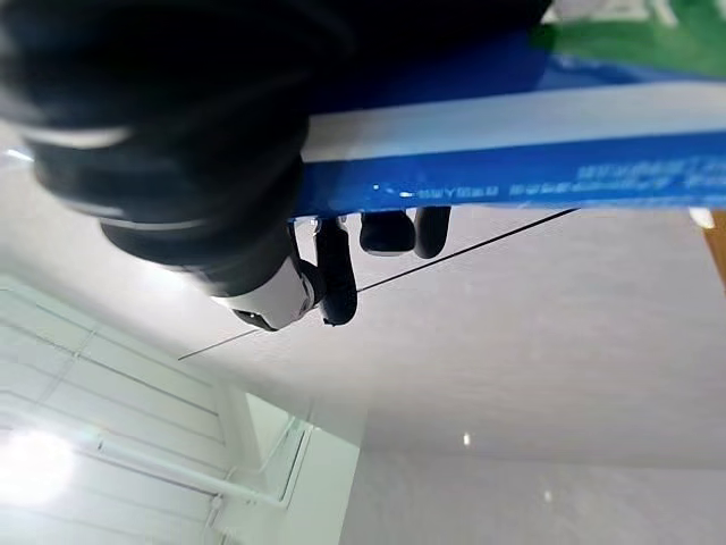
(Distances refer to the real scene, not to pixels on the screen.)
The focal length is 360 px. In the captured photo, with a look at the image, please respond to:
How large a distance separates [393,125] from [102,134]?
0.168 feet

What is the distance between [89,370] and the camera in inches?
82.17

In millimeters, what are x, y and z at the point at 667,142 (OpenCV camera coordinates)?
(59, -27, 65)

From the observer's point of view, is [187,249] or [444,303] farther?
[444,303]

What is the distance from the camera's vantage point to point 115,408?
2149 mm

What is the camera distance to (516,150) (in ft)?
0.23

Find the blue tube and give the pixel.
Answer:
(512,170)

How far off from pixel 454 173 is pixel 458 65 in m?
0.02

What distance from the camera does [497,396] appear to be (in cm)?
88.9

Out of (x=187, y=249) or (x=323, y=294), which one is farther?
(x=323, y=294)

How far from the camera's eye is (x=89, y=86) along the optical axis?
0.05 metres

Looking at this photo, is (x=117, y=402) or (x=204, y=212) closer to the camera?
(x=204, y=212)

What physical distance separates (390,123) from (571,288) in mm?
556

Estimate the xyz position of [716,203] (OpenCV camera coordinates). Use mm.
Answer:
(77, -18, 73)

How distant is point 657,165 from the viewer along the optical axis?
0.222 feet

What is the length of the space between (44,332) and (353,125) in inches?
99.08

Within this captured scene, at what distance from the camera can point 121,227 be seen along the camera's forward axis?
0.07 m

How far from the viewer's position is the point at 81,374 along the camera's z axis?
6.736ft
